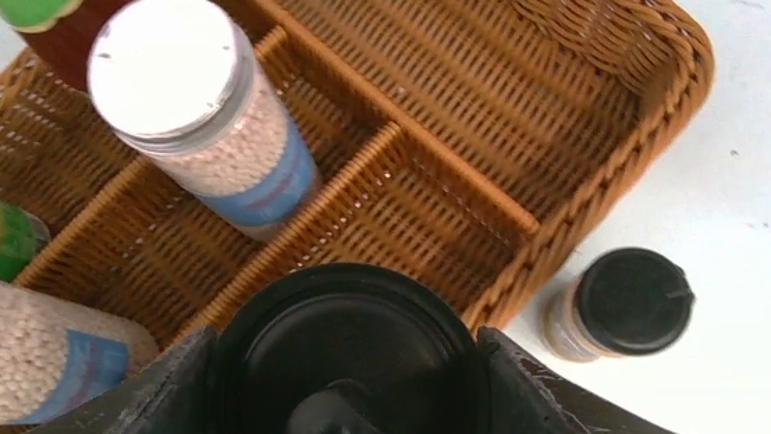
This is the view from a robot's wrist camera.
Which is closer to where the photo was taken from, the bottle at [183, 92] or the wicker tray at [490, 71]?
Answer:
The bottle
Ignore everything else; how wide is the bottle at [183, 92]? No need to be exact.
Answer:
0.05 m
